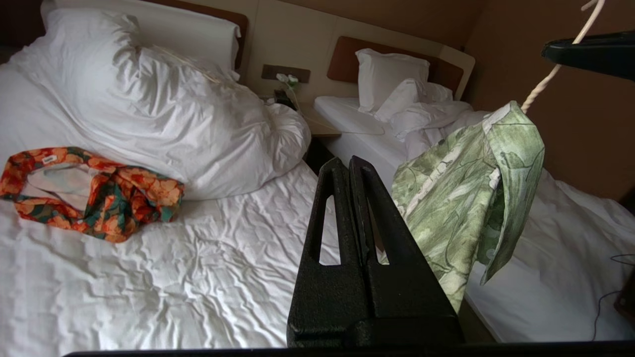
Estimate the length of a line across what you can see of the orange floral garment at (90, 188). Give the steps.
Physical size: about 21.1 cm
Edge pixels: (79, 231), (100, 156)
Apparent size = sqrt((100 - 79)^2 + (231 - 156)^2) = 78 px
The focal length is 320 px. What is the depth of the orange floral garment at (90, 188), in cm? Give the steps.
Depth = focal length * physical size / apparent size = 320 * 21.1 / 78 = 86.6 cm
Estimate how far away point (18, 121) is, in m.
0.90
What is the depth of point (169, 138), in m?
0.96
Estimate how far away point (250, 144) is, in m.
1.10
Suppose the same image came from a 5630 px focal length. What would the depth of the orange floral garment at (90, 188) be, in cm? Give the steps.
Depth = focal length * physical size / apparent size = 5630 * 21.1 / 78 = 1523.0 cm
